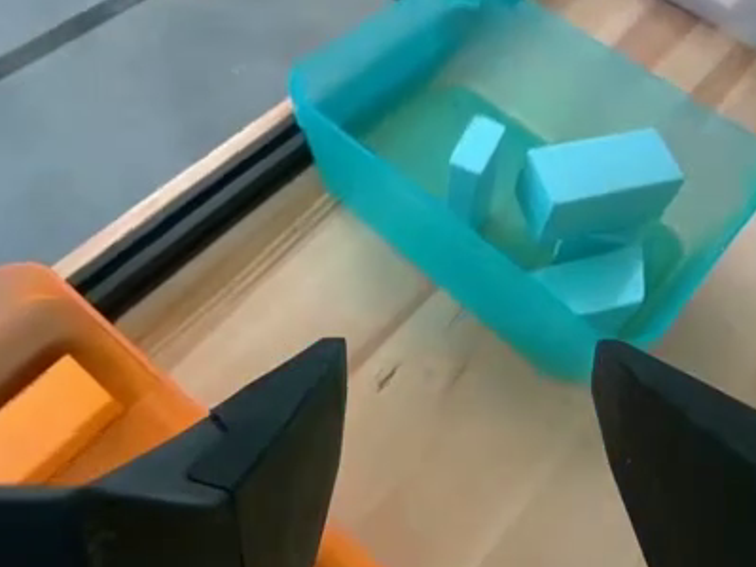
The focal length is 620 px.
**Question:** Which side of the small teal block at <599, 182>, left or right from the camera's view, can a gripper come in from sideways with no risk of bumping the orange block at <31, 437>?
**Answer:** right

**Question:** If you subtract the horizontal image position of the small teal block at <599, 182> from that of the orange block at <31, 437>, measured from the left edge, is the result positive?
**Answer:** no

